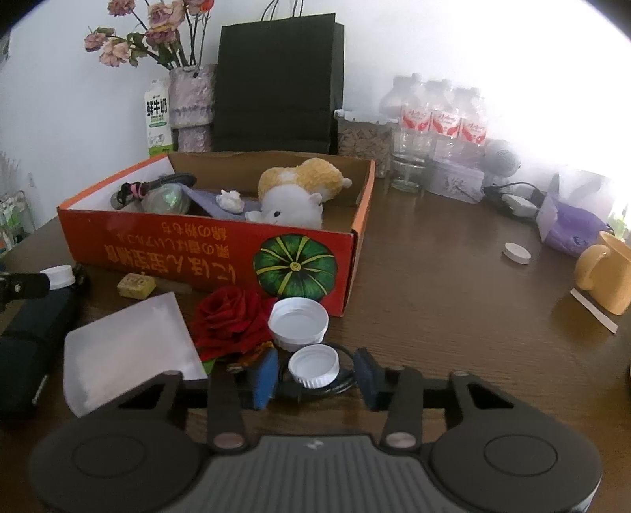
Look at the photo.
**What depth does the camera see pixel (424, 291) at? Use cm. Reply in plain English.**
Pixel (424, 291) lies at roughly 25.6 centimeters from the camera.

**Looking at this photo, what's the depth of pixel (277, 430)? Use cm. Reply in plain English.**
The range from the camera to pixel (277, 430) is 14.8 centimeters.

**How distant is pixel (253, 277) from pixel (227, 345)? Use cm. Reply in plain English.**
The Euclidean distance from pixel (227, 345) to pixel (253, 277) measures 6.1 centimeters.

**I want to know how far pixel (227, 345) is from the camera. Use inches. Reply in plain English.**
From the lens, pixel (227, 345) is about 6.7 inches away.

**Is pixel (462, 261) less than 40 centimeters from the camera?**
Yes

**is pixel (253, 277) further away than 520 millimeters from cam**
No

